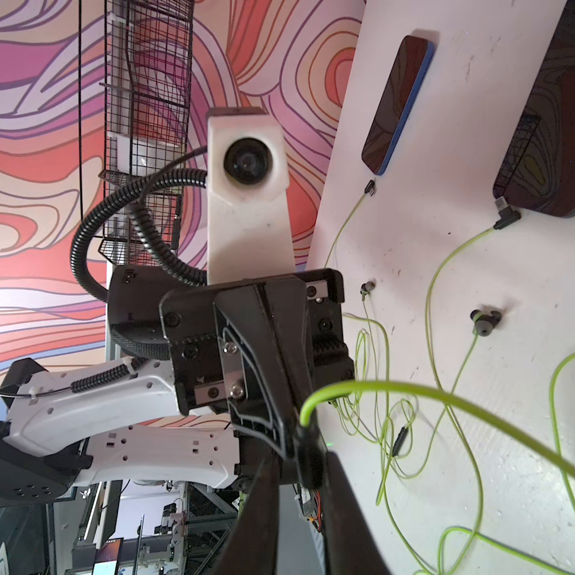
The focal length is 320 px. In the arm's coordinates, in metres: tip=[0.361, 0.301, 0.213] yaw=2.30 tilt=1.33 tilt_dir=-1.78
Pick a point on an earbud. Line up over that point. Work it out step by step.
Earbud: pixel (485, 320)
Where the gripper would land: (304, 471)
Gap right in the picture ≈ -0.072 m, ignoring height (the point only appears right of the landing spot because of the viewpoint)
Gap up in the picture ≈ 0.095 m
Picture right, in the arm's axes = (cos(yaw), sin(yaw)) = (cos(2.30), sin(2.30)) = (-0.666, 0.746)
Picture up, in the arm's axes = (-sin(yaw), cos(yaw)) = (-0.746, -0.666)
Move = gap right × picture right + gap up × picture up = -0.072 × (-0.666, 0.746) + 0.095 × (-0.746, -0.666) = (-0.023, -0.117) m
New position = tip + move = (0.361, 0.301) + (-0.023, -0.117) = (0.338, 0.184) m
Distance to move = √((-0.023)² + (-0.117)²) = 0.119 m
Lined up to begin with (within 0.02 m)? 0.119 ≥ 0.02, so no
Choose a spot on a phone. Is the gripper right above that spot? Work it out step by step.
Phone: pixel (415, 52)
Where the gripper would land: (304, 471)
Gap right in the picture ≈ -0.070 m, ignoring height (the point only appears right of the landing spot because of the viewpoint)
Gap up in the picture ≈ 0.408 m
Picture right, in the arm's axes = (cos(yaw), sin(yaw)) = (cos(2.30), sin(2.30)) = (-0.666, 0.746)
Picture up, in the arm's axes = (-sin(yaw), cos(yaw)) = (-0.746, -0.666)
Move = gap right × picture right + gap up × picture up = -0.070 × (-0.666, 0.746) + 0.408 × (-0.746, -0.666) = (-0.258, -0.324) m
New position = tip + move = (0.361, 0.301) + (-0.258, -0.324) = (0.103, -0.023) m
Distance to move = √((-0.258)² + (-0.324)²) = 0.414 m
Lined up (within 0.02 m)? 0.414 ≥ 0.02, so no
